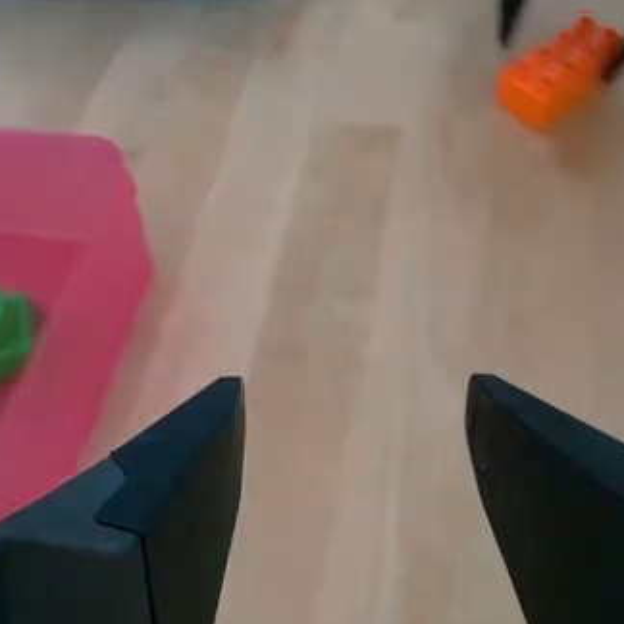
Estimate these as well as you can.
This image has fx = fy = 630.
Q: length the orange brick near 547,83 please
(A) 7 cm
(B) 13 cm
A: A
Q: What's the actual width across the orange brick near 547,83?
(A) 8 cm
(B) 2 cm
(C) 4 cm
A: C
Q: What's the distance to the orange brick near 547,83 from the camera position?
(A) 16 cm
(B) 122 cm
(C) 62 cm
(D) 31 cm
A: D
